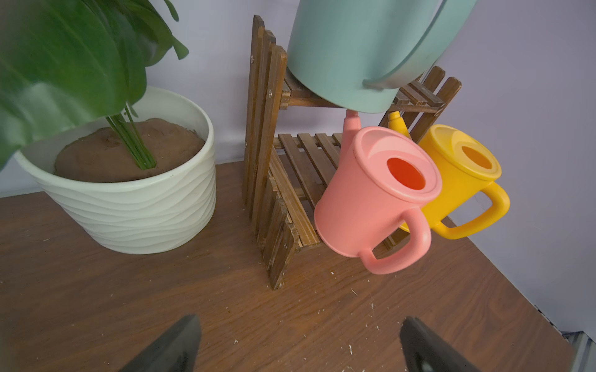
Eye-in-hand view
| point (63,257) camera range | 32 cm |
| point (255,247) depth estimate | 42 cm |
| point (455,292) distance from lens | 48 cm |
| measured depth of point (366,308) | 41 cm |
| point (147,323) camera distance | 30 cm |
